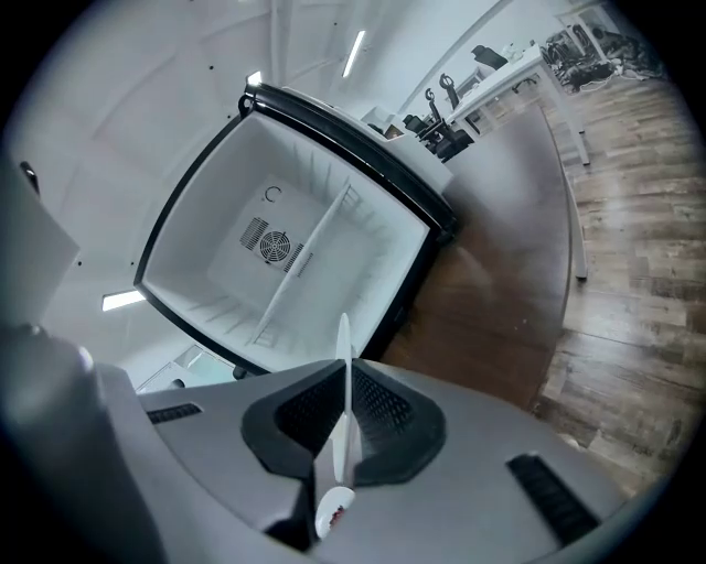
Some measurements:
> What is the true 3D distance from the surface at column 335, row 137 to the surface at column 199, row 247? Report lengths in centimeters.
They're about 38.6 cm apart.
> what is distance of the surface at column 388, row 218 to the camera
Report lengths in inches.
13.7 in, roughly.
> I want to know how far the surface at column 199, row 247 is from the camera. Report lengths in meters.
Estimated at 0.312 m.
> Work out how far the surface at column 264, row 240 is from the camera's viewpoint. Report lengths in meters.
Approximately 0.423 m.
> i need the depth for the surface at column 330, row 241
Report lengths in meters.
Roughly 0.467 m.
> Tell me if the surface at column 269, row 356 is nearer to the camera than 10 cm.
No.
